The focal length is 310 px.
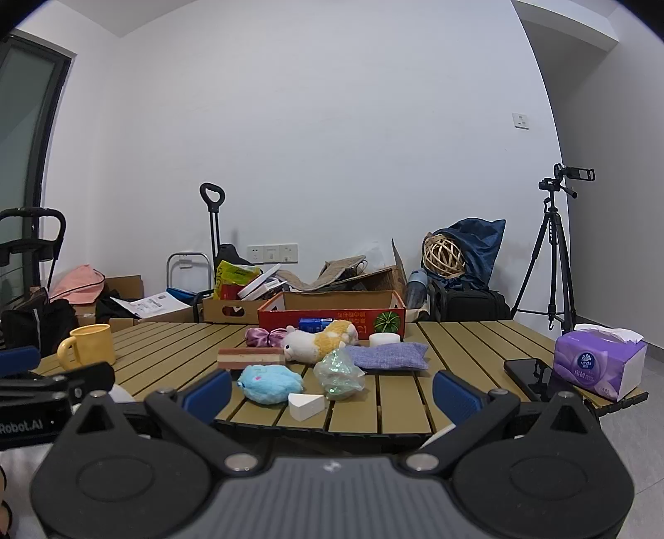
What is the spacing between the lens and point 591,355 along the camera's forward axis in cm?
30.7

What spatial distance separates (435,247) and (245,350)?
95.7 cm

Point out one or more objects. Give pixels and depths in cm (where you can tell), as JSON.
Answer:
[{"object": "red cardboard box", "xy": [332, 313]}, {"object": "slatted table", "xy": [465, 344], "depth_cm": 58.9}, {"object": "tissue pack", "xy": [598, 359]}, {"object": "white foam wedge", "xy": [306, 405], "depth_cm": 33.8}, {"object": "black phone", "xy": [529, 373], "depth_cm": 37.7}, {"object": "purple cloth pouch", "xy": [388, 355], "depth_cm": 46.3}]

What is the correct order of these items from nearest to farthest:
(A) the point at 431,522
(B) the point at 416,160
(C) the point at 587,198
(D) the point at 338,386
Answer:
1. (A) the point at 431,522
2. (D) the point at 338,386
3. (B) the point at 416,160
4. (C) the point at 587,198

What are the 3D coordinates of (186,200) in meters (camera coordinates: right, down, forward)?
(-0.787, -0.530, 1.458)

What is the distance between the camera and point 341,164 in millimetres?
1331

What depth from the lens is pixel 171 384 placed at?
430 mm

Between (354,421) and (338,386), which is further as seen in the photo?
(338,386)

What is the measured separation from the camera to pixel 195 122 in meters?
1.391

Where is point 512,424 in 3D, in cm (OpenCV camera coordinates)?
(5.3, 3.7, 7.5)

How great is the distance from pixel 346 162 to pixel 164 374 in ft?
3.937

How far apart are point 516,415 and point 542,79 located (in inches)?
77.03

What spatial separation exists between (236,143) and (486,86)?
133.2 cm

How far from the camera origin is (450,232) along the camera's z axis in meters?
1.161

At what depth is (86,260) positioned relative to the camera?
160.1 centimetres

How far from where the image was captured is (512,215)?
1.243 meters

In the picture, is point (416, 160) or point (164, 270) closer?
point (416, 160)

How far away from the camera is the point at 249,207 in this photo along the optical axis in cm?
142.0
